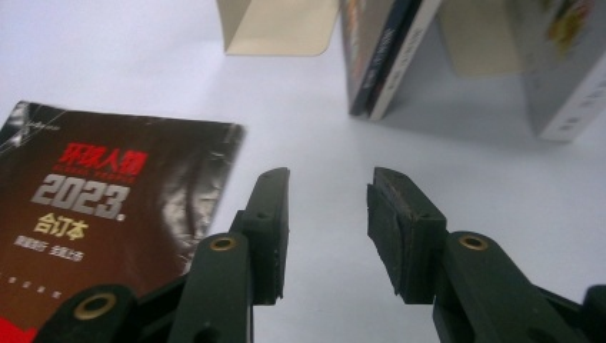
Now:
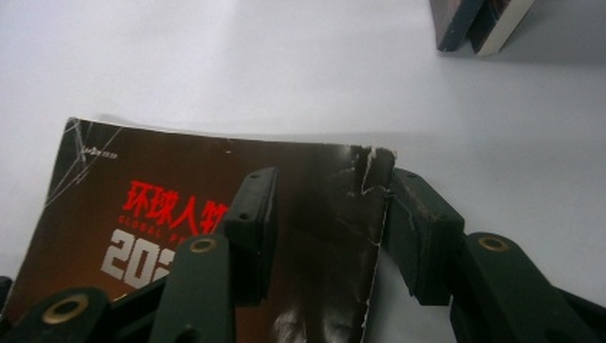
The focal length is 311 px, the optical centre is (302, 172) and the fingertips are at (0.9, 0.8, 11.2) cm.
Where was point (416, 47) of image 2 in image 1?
[336, 111]
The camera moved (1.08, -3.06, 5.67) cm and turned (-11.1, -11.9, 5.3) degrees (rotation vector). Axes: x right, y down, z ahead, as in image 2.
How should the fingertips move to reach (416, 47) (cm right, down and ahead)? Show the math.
Same point in image 1: (336, 111)
Lens distortion: small
Corrected for the turn = (336, 111) rotated by (11.1, 11.9, -5.3) degrees = (399, 34)
Disparity in x = 399 - 416 = -17 px
Pixels from centre = 399 - 302 = 97 px
Depth = (focal length · move right - pixels from centre · move ahead) / disparity = (311 · 1.08 - 97 · 5.67) / (-17) = (335.88 - 549.99) / (-17) = -214.11 / (-17) = 12.6 cm
Right of the camera = (x - centre x) · depth / focal length = (416 - 302) · 12.6 / 311 = 4.6 cm
Down from the camera = (y - centre y) · depth / focal length = (47 - 172) · 12.6 / 311 = -5.1 cm
From the fingertips = (right, down, depth) - fingertips = (4.6, -5.1, 12.6) - (0.9, 0.8, 11.2) = (3.7, -5.9, 1.4) cm
Between the fingers? no
